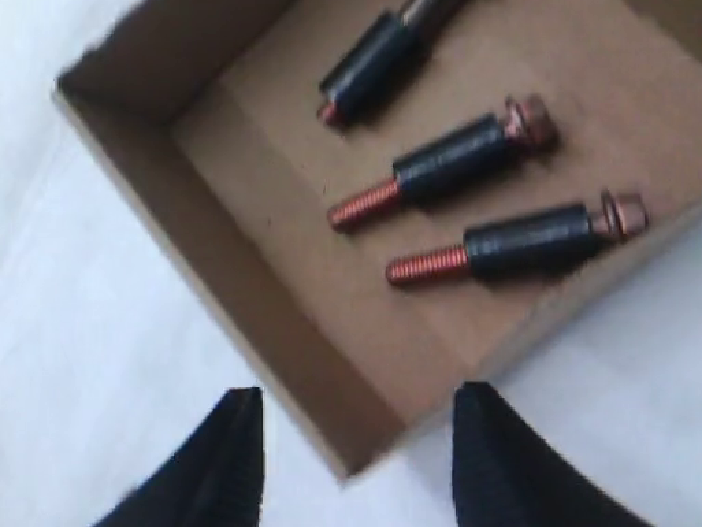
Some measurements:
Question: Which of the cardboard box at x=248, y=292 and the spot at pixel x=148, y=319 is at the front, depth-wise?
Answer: The cardboard box at x=248, y=292.

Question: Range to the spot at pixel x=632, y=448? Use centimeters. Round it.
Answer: Roughly 19 centimeters.

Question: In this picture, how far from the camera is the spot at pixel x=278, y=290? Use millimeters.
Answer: Roughly 216 millimeters.

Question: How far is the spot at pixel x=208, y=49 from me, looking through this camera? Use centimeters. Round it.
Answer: Roughly 23 centimeters.

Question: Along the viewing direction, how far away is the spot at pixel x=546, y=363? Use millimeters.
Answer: Roughly 196 millimeters.

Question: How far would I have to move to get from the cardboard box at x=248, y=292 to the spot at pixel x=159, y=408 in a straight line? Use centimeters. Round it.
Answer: Roughly 7 centimeters.

